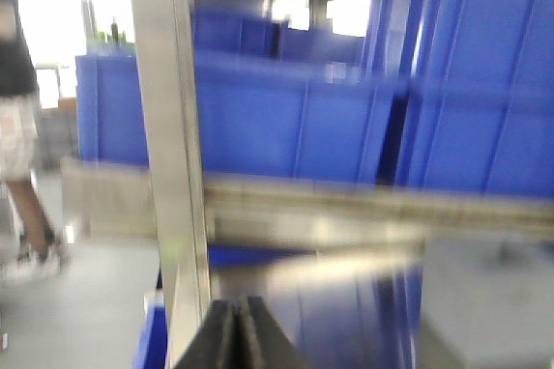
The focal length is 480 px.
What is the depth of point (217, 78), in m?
0.646
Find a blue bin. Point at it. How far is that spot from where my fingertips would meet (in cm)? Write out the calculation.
Where the fingertips would meet: at (235, 330), depth ~ 12.0 cm
Blue bin: at (112, 132), depth ~ 69.5 cm
Forward = object depth - fingertip depth = 69.5 - 12.0 = 57.5 cm
Right of the fingertips ~ -17.7 cm
Down from the fingertips ~ -14.4 cm
Straight-line distance = sqrt(forward**2 + right**2 + down**2) = sqrt(57.5**2 + (-17.7)**2 + (-14.4)**2) = 61.9 cm
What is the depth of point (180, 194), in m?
0.621
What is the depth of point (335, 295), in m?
0.542
